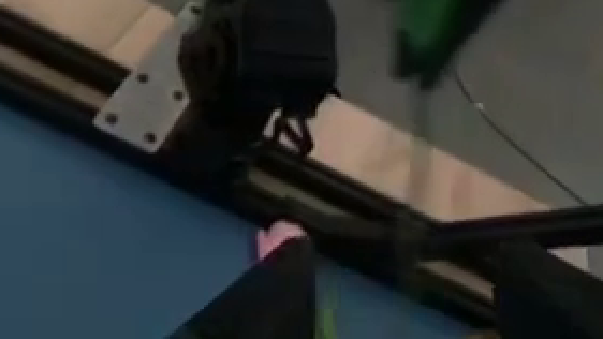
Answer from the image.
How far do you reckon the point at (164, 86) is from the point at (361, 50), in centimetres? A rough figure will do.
Just about 184 centimetres.
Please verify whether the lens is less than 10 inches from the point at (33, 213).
No
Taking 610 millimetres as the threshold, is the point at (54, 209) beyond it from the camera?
No
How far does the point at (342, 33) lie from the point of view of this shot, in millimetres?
Its depth is about 2342 millimetres.
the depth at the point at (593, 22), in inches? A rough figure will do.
I'd say 126 inches.
